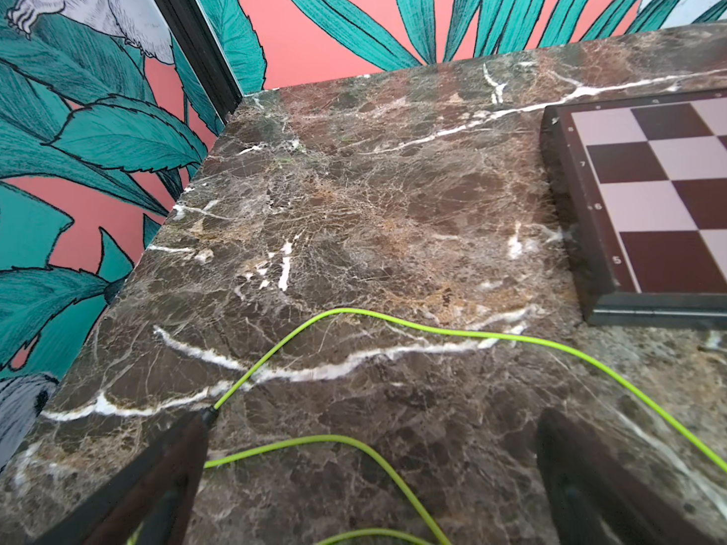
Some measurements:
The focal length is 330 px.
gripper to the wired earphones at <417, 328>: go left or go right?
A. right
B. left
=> A.
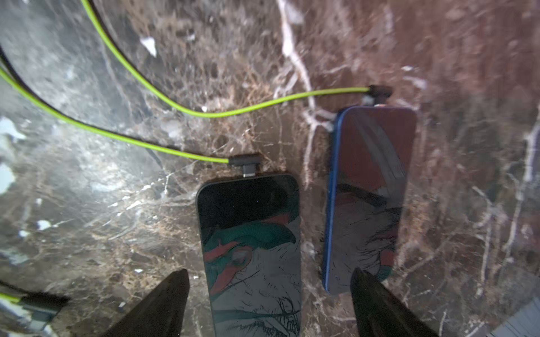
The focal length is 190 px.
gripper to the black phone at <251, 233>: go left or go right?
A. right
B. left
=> B.
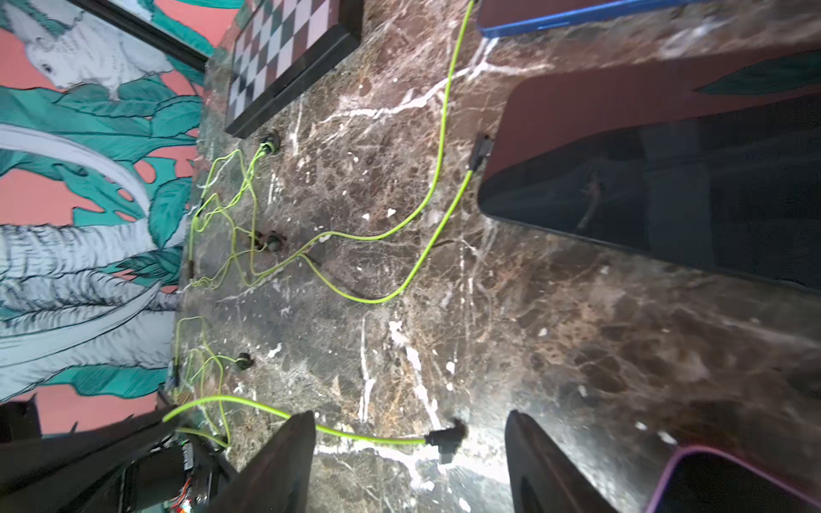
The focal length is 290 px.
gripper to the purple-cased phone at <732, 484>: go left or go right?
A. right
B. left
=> A.
